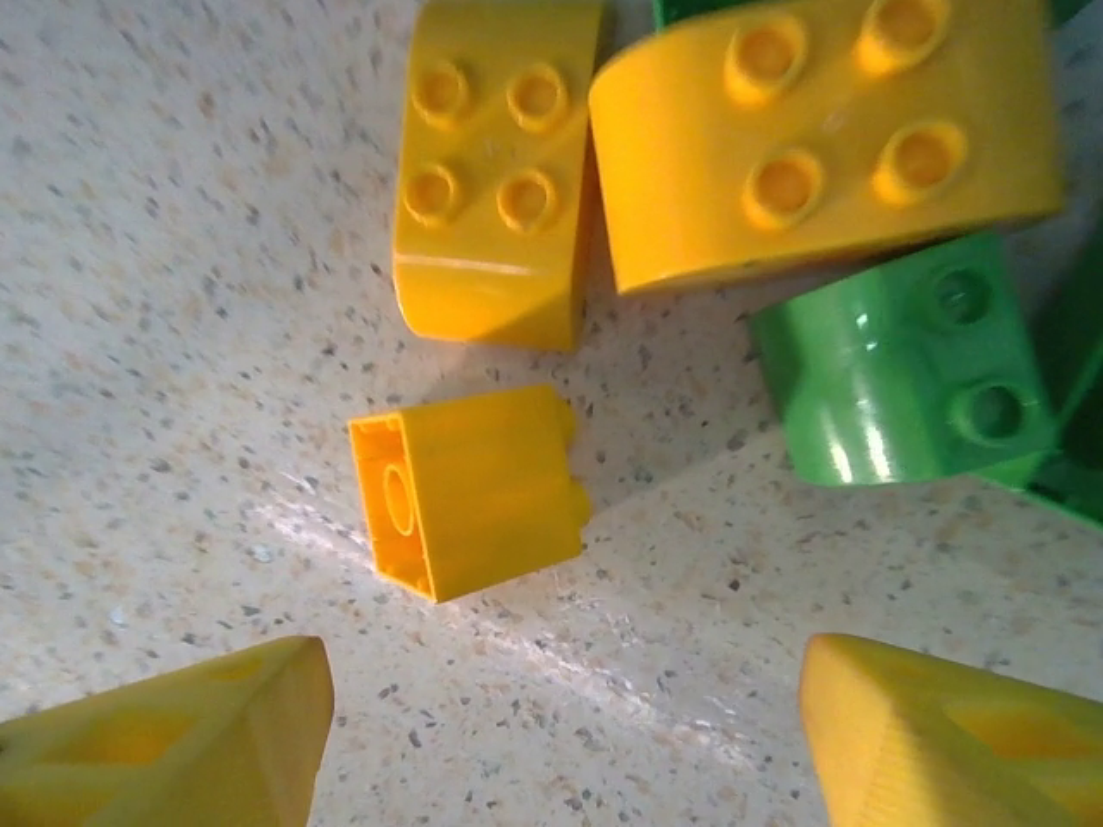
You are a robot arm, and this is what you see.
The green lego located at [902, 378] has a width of 3.7 centimetres.
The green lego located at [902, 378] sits 9.4 centimetres from the camera.
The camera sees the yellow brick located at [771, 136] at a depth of 8.5 centimetres.
